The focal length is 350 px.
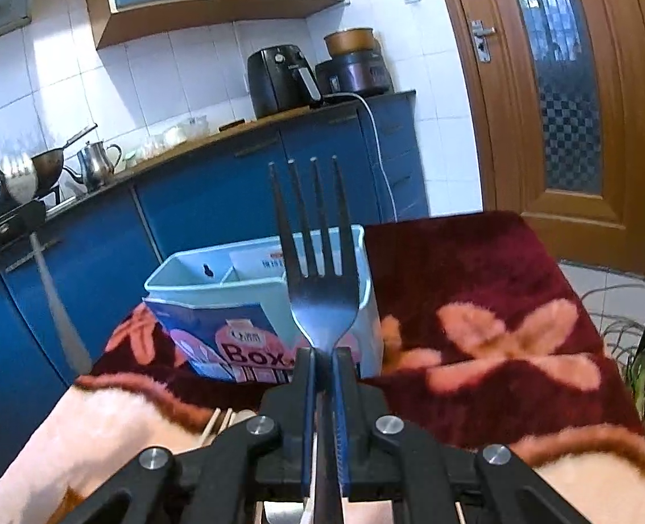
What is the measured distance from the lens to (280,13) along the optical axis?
1342 mm

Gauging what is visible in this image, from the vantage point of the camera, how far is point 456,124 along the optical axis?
135.7 cm

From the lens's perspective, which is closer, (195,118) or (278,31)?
(195,118)

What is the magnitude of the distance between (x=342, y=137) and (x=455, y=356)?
1023 mm

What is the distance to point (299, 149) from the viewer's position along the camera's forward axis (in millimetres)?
1046

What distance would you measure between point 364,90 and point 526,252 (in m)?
1.184

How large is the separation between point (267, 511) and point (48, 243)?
720mm

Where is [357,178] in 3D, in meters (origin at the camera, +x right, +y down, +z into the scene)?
(0.129, -0.308, 1.256)

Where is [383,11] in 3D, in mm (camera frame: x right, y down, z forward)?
(276, -1141, 1271)

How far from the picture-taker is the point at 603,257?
1.103 m

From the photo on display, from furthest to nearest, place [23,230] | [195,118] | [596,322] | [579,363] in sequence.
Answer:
1. [195,118]
2. [596,322]
3. [579,363]
4. [23,230]

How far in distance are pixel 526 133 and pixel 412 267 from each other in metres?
1.150

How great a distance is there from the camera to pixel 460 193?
150.3cm

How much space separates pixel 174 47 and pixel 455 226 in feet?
4.322

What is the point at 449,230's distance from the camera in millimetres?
479

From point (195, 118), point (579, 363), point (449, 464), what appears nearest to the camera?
point (449, 464)

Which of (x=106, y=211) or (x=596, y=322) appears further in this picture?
(x=596, y=322)

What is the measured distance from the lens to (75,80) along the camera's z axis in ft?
2.944

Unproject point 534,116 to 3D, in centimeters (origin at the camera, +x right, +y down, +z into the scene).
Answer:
(82.9, -57.2, 109.9)

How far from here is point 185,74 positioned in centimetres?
119.8

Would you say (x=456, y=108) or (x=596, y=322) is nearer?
(x=596, y=322)

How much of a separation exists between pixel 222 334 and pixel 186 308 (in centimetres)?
3.4

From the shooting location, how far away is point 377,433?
69 millimetres
